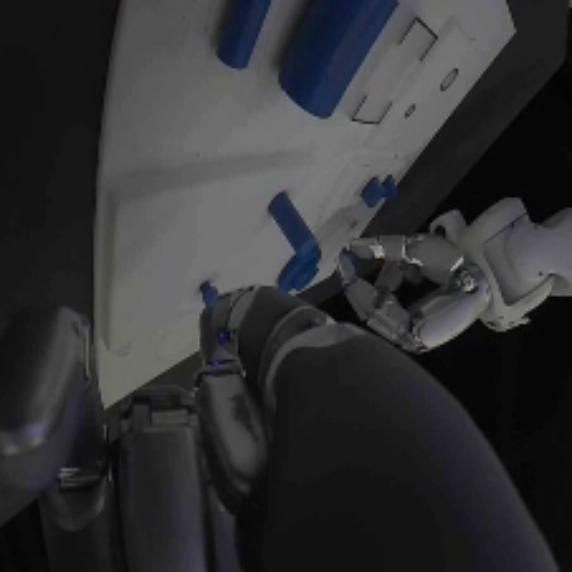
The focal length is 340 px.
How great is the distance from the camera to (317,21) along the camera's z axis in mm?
143

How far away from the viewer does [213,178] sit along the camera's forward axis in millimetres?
183

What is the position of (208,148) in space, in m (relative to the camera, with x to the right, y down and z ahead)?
(-0.041, -0.059, 0.178)

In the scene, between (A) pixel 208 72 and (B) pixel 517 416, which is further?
(B) pixel 517 416

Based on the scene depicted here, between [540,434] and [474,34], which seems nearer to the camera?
[474,34]

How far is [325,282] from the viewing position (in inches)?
23.11

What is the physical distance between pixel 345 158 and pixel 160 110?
18.5 centimetres

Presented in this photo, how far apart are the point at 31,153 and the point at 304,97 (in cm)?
12.0

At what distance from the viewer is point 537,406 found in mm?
677

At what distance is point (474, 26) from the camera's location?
244 millimetres

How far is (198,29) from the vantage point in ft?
0.41

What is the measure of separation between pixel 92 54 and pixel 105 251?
0.08 meters

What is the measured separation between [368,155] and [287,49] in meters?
0.17

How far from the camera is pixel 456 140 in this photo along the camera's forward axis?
48.4 centimetres

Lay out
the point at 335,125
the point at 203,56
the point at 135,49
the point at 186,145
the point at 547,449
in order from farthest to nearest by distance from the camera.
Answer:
the point at 547,449
the point at 335,125
the point at 186,145
the point at 203,56
the point at 135,49

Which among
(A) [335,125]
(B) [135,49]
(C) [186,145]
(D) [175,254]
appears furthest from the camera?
(A) [335,125]

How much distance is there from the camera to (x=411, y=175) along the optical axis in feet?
1.54

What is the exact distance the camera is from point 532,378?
0.70m

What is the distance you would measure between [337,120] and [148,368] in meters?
0.24

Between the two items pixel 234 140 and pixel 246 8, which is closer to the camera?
pixel 246 8

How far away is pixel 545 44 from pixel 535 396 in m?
0.64

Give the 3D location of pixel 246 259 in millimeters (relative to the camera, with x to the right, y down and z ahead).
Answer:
(-32, -17, 277)

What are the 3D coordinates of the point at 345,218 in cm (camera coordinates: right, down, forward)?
(7.0, -6.5, 40.6)
